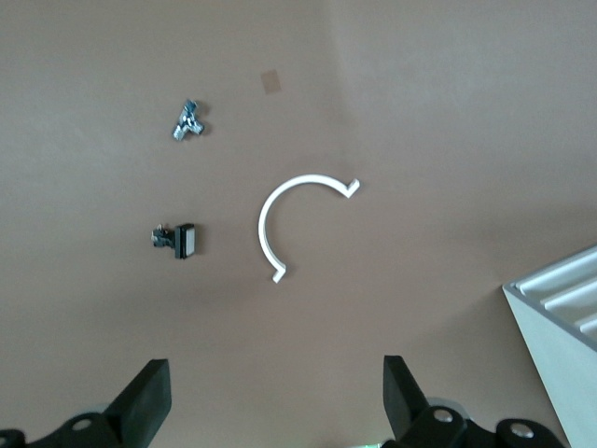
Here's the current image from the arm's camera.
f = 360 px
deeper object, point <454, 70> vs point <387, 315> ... point <387, 315>
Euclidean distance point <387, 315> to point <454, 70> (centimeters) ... 38.5
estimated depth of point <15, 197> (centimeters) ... 55.9
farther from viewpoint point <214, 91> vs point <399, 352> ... point <399, 352>
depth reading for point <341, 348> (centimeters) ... 60.5
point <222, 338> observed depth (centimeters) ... 60.3
